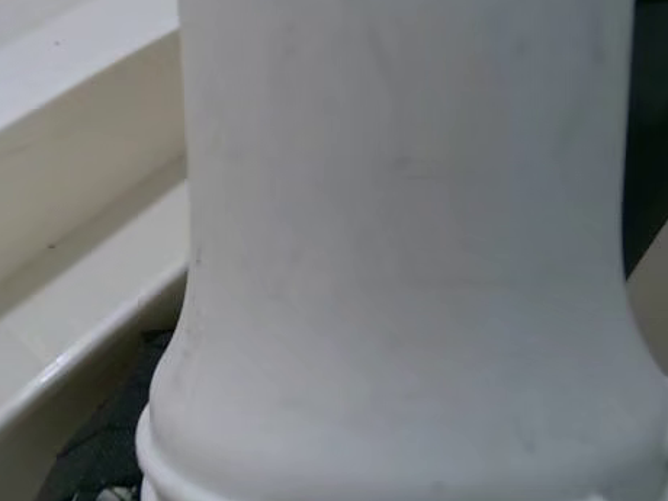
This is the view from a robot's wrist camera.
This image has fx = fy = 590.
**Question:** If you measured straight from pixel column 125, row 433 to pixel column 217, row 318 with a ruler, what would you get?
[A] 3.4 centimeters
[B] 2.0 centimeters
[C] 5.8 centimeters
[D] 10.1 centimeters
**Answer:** [B] 2.0 centimeters

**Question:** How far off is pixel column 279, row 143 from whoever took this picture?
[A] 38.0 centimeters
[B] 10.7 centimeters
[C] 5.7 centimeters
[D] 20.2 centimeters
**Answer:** [C] 5.7 centimeters

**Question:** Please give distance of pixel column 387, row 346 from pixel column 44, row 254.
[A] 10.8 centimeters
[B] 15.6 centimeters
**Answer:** [A] 10.8 centimeters

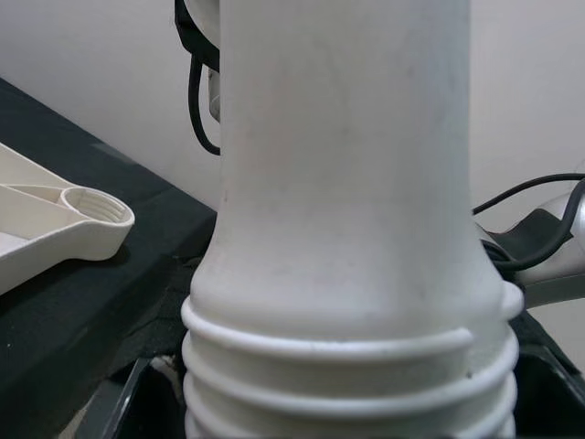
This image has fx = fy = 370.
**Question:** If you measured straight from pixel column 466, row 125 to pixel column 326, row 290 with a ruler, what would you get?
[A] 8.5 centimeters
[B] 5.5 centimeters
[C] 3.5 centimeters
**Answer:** [C] 3.5 centimeters

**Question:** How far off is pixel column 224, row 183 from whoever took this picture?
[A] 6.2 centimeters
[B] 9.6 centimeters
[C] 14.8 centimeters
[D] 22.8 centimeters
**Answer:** [A] 6.2 centimeters

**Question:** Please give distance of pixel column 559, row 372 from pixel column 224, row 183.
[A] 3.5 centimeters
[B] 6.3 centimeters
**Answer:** [B] 6.3 centimeters

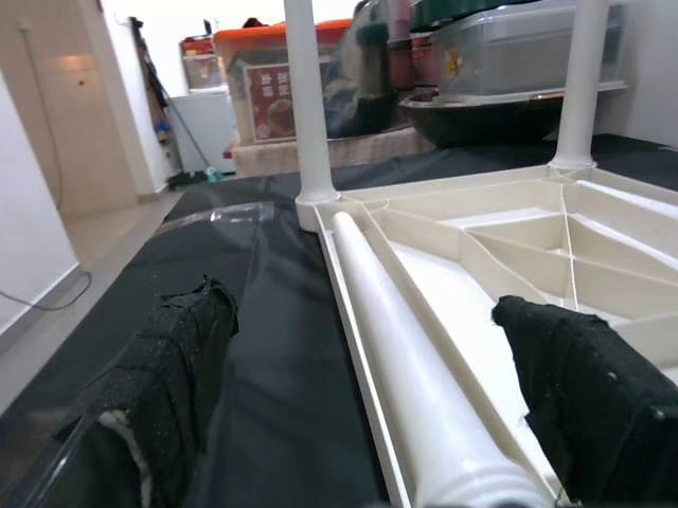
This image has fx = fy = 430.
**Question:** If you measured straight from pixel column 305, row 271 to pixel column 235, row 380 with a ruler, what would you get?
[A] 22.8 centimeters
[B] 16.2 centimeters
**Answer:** [B] 16.2 centimeters

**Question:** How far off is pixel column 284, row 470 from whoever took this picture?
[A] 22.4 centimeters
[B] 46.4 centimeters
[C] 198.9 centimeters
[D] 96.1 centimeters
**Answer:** [A] 22.4 centimeters

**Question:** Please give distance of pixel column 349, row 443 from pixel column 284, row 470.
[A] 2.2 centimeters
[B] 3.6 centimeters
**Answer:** [B] 3.6 centimeters

